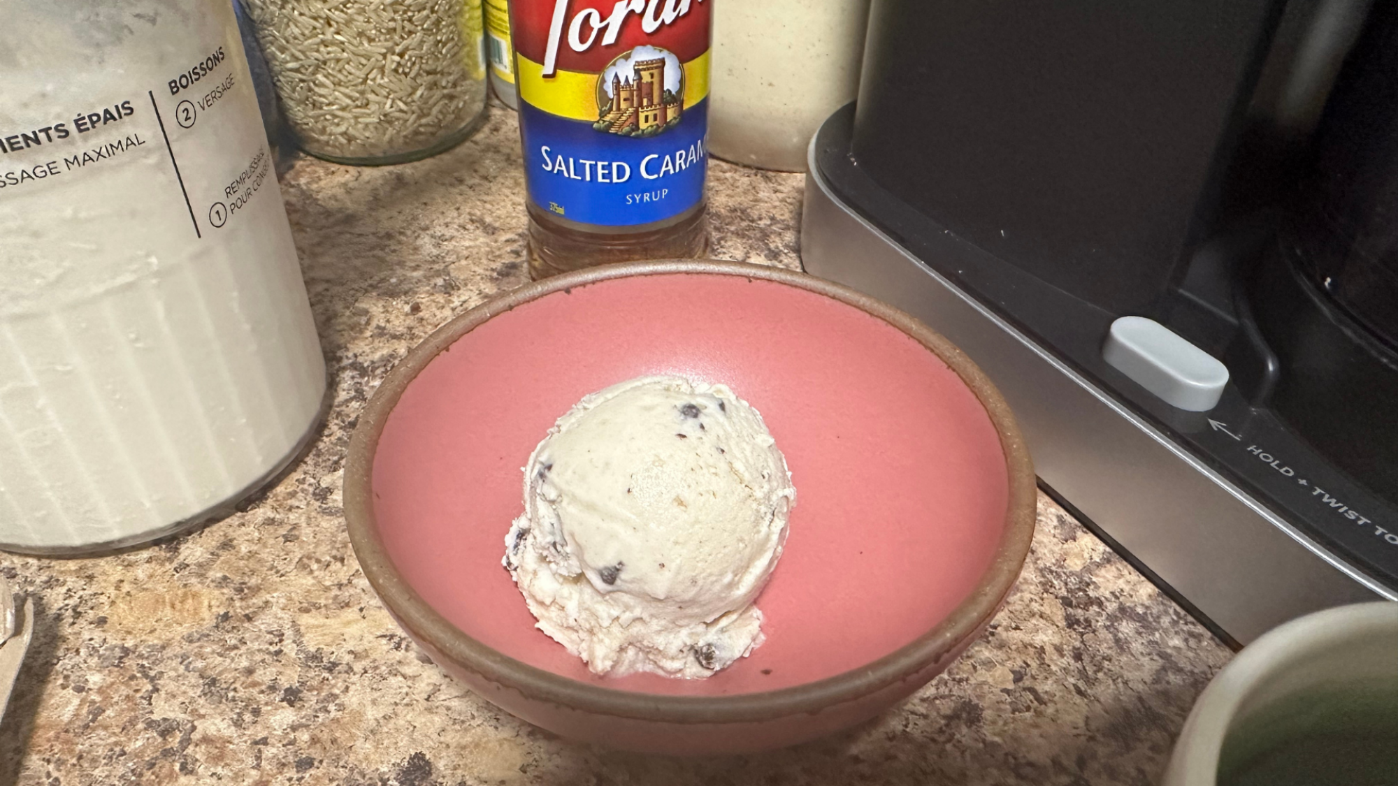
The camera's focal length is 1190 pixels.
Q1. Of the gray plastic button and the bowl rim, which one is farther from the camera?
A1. The gray plastic button.

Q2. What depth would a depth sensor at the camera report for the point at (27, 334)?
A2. 0.243 m.

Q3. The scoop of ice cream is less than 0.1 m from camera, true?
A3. No.

